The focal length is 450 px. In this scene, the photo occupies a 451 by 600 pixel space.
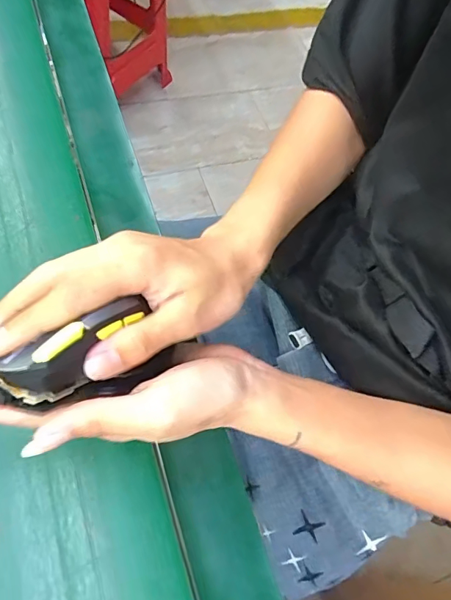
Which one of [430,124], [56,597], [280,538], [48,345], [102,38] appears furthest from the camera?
[102,38]

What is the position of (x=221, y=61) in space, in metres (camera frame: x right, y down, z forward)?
(-0.018, -0.838, 1.564)

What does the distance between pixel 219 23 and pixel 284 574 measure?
1.79m

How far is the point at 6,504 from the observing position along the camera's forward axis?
0.913 ft

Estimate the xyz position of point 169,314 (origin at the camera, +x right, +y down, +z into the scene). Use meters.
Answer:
(-0.031, 0.007, 0.243)

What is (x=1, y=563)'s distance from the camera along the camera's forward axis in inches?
10.41

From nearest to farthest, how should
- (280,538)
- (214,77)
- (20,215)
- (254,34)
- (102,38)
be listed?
(20,215) < (280,538) < (102,38) < (214,77) < (254,34)

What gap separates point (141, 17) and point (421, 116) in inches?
52.47

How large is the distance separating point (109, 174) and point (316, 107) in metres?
0.18

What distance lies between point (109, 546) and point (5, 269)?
0.21 meters

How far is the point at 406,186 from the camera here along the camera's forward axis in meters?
0.32

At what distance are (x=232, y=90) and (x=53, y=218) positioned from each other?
135.0 centimetres

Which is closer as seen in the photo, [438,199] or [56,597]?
[56,597]

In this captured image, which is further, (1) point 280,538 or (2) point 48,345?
(1) point 280,538

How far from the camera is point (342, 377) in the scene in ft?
1.27

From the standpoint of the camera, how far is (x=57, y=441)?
0.21m

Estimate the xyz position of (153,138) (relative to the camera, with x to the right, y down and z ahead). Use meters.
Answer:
(-0.225, -0.498, 1.354)

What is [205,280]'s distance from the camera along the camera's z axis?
10.06 inches

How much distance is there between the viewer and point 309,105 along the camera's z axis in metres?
0.39

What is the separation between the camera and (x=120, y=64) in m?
1.22

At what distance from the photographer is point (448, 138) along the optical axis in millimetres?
281

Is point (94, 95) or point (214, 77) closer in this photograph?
point (94, 95)

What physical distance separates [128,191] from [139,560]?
0.28 m
